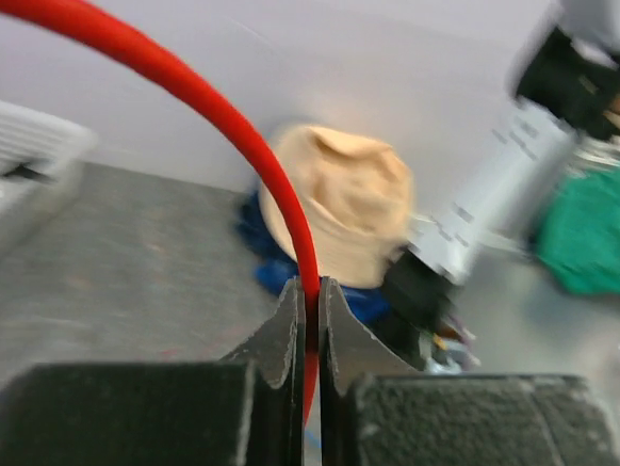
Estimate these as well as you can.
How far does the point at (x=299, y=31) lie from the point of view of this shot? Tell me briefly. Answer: Close to 619 mm.
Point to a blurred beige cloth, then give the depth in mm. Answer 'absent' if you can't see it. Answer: (x=340, y=207), 573 mm
